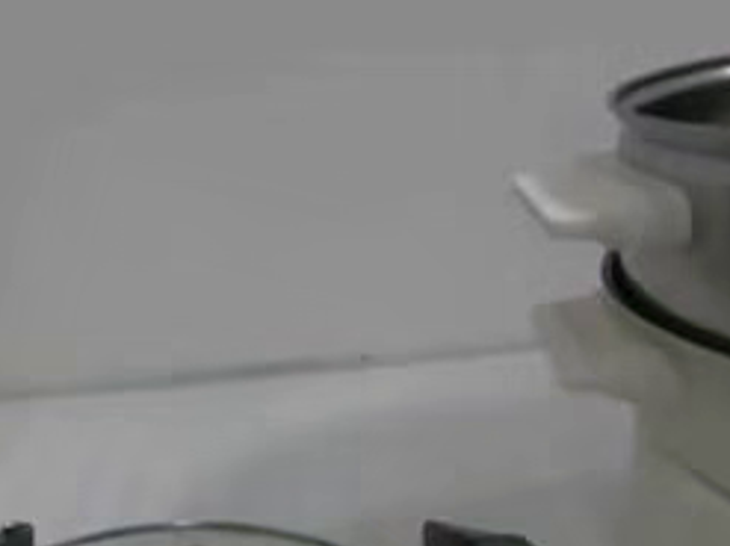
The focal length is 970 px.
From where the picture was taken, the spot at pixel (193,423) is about 26.0 inches away.
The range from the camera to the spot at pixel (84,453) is 24.5 inches.
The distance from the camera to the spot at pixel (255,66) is 26.8 inches.
